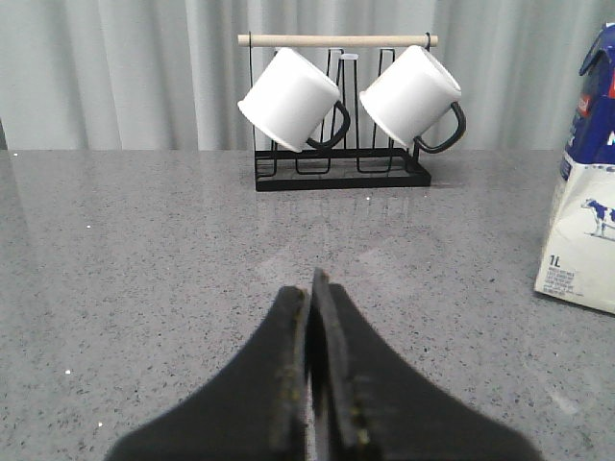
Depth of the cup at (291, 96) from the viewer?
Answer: roughly 20.3 in
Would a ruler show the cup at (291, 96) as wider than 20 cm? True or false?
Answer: false
